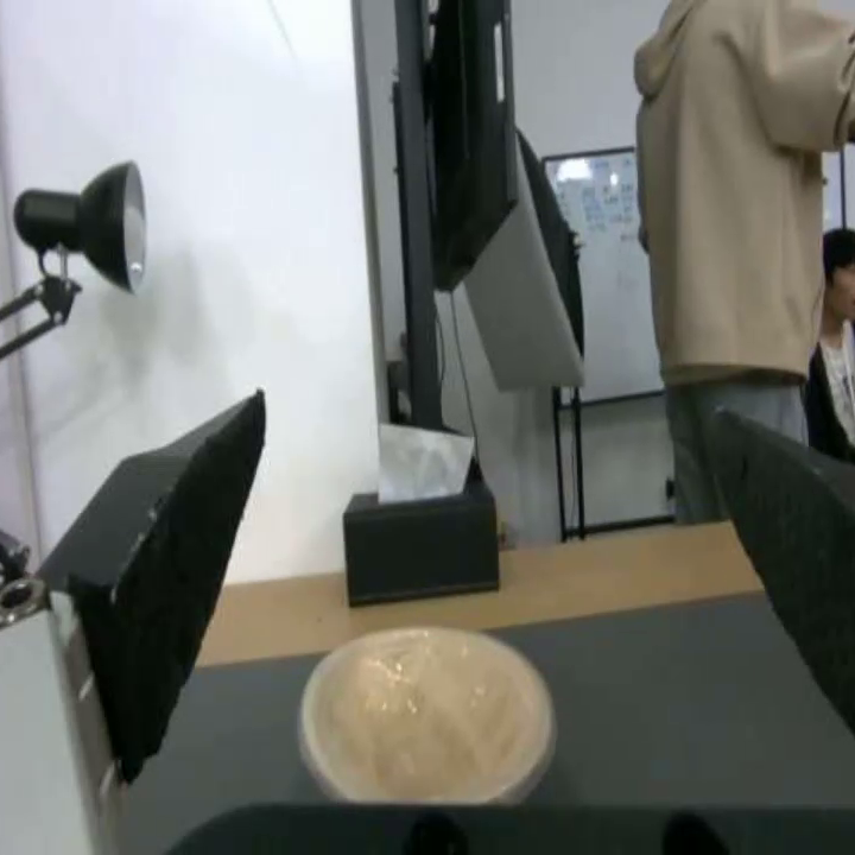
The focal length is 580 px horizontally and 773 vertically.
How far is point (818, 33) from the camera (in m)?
1.116
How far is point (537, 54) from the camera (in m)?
3.088
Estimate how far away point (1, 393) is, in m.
0.840
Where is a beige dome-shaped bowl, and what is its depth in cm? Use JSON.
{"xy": [419, 716], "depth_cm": 42.3}
